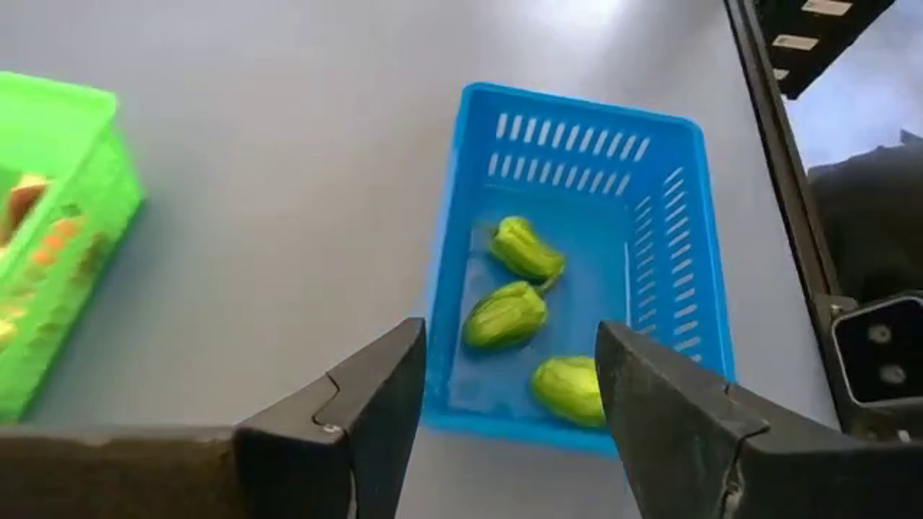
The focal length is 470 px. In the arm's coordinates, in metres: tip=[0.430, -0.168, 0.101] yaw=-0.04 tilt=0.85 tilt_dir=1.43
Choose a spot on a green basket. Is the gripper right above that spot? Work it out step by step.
Green basket: at (78, 110)
Where the gripper would land: (462, 425)
Gap right in the picture ≈ -0.169 m
Gap up in the picture ≈ 0.112 m
Picture right, in the arm's axes = (cos(yaw), sin(yaw)) = (cos(-0.04), sin(-0.04)) = (0.999, -0.040)
Picture up, in the arm's axes = (-sin(yaw), cos(yaw)) = (0.040, 0.999)
Move = gap right * picture right + gap up * picture up = -0.169 * (0.999, -0.040) + 0.112 * (0.040, 0.999) = (-0.164, 0.119) m
Goal = tip + move = (0.430, -0.168) + (-0.164, 0.119) = (0.266, -0.049) m
Length of the move = sqrt((-0.164)^2 + 0.119^2) = 0.203 m
Lined up (within 0.02 m)? 0.203 >= 0.02, so no
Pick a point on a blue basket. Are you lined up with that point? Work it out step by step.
Blue basket: at (587, 166)
Where the gripper would land: (462, 425)
Gap right in the picture ≈ 0.061 m
Gap up in the picture ≈ 0.126 m
Picture right, in the arm's axes = (cos(yaw), sin(yaw)) = (cos(-0.04), sin(-0.04)) = (0.999, -0.040)
Picture up, in the arm's axes = (-sin(yaw), cos(yaw)) = (0.040, 0.999)
Move = gap right * picture right + gap up * picture up = 0.061 * (0.999, -0.040) + 0.126 * (0.040, 0.999) = (0.066, 0.123) m
Goal = tip + move = (0.430, -0.168) + (0.066, 0.123) = (0.496, -0.045) m
Length of the move = sqrt(0.066^2 + 0.123^2) = 0.140 m
Lined up (within 0.02 m)? 0.140 >= 0.02, so no
